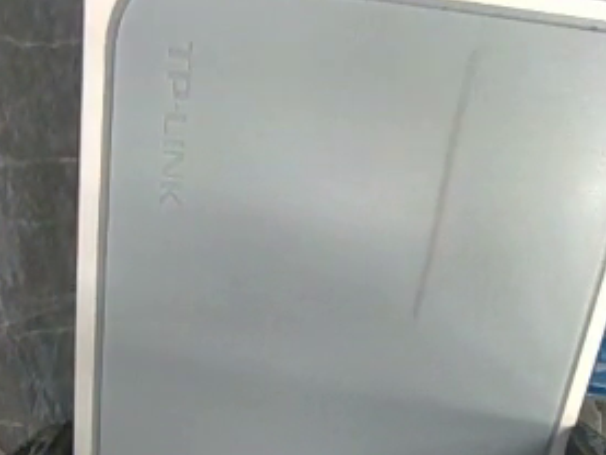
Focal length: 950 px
I'd like the distance from the camera to the spot at pixel 357,248. I need it in centimeters.
11.8 cm.
Along the viewing direction, how far away is the spot at pixel 274,208 (centimeters)?
11.6 cm.
how far apart the spot at pixel 99,449 and the spot at pixel 254,267
I need it in centimeters.
3.4 cm.
distance camera the spot at pixel 338,381
I need it in centimeters.
12.5 cm.
Guess how far the spot at pixel 254,267 is from the lens. I need it in centimeters.
11.9 cm.
How far off is the spot at pixel 99,449 from whoever took this picture (centimeters)?
12.7 cm.
Measure how far the spot at pixel 567,359 and the spot at pixel 338,381 are from each other. I need it in centimeters.
3.1 cm.
